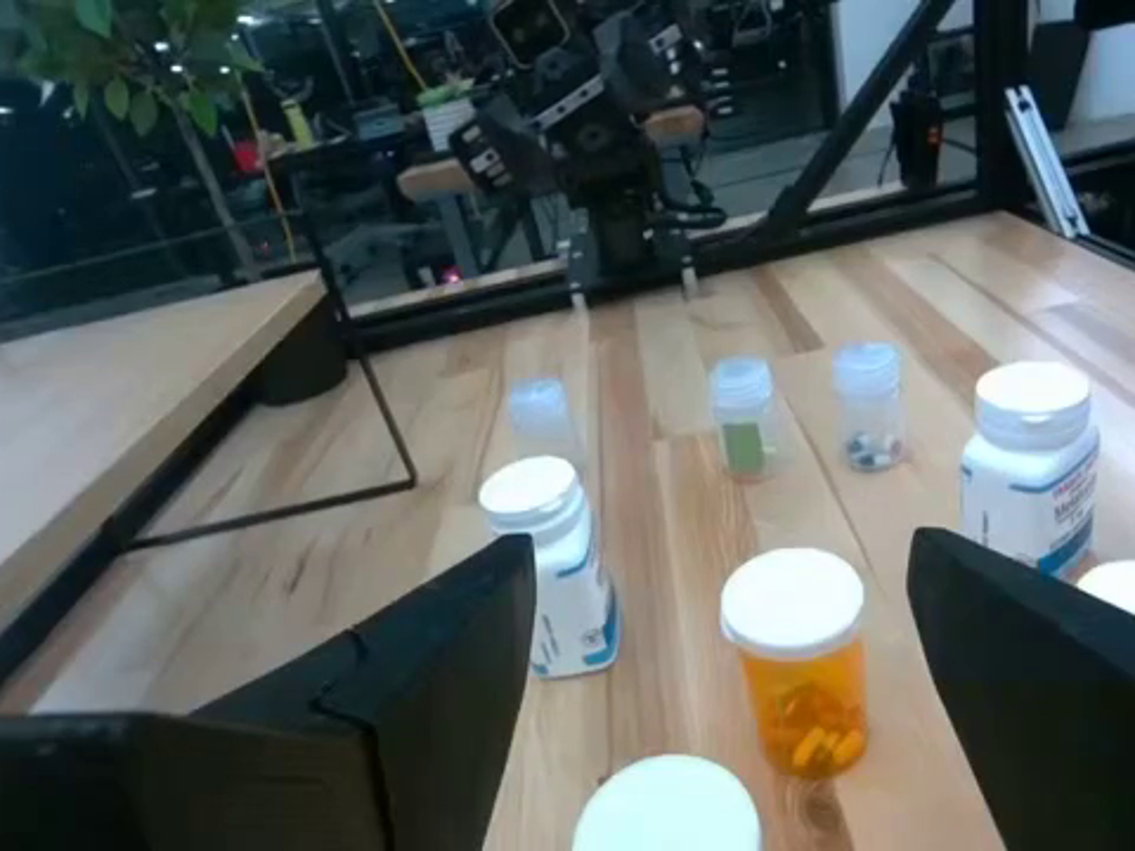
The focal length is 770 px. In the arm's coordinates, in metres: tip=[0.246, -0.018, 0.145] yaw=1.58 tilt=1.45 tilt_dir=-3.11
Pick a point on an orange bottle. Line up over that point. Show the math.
Orange bottle: pixel (798, 663)
Going straight down, the gripper lands: below the picture
Gap right in the picture ≈ 0.013 m
Gap up in the picture ≈ 0.082 m
Picture right, in the arm's axes = (cos(yaw), sin(yaw)) = (cos(1.58), sin(1.58)) = (-0.009, 1.000)
Picture up, in the arm's axes = (-sin(yaw), cos(yaw)) = (-1.000, -0.009)
Move = gap right × picture right + gap up × picture up = 0.013 × (-0.009, 1.000) + 0.082 × (-1.000, -0.009) = (-0.082, 0.012) m
Target = tip + move = (0.246, -0.018) + (-0.082, 0.012) = (0.164, -0.006) m
Length of the move = √((-0.082)² + 0.012²) = 0.083 m
Lined up before moving (within 0.02 m)? 0.083 ≥ 0.02, so no
